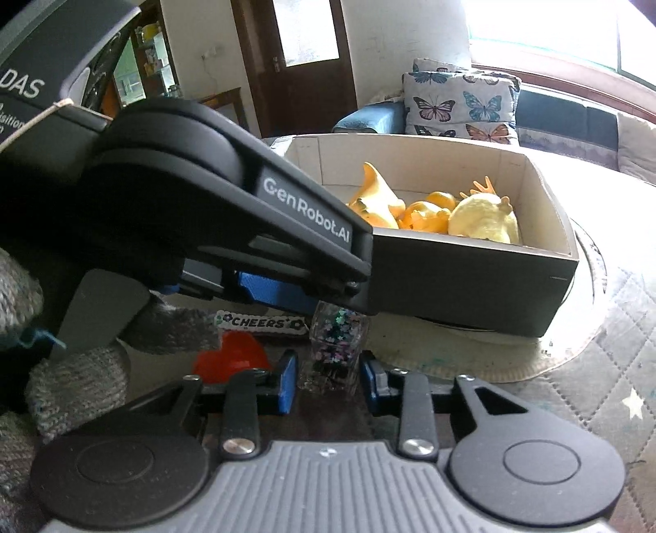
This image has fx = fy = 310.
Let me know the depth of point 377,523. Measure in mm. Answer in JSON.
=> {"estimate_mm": 36}
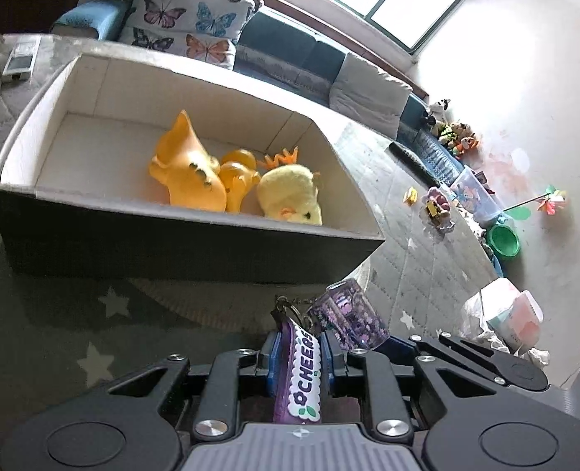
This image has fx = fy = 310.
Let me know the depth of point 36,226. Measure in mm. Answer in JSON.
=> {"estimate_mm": 120}
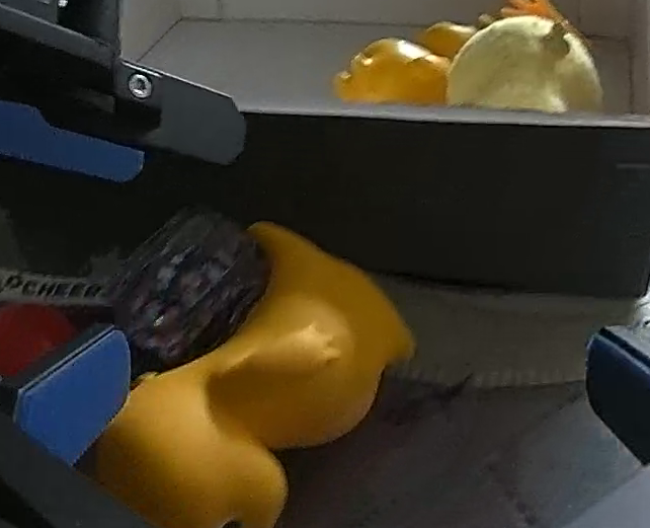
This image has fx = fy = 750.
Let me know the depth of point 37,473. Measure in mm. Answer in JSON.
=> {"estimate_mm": 72}
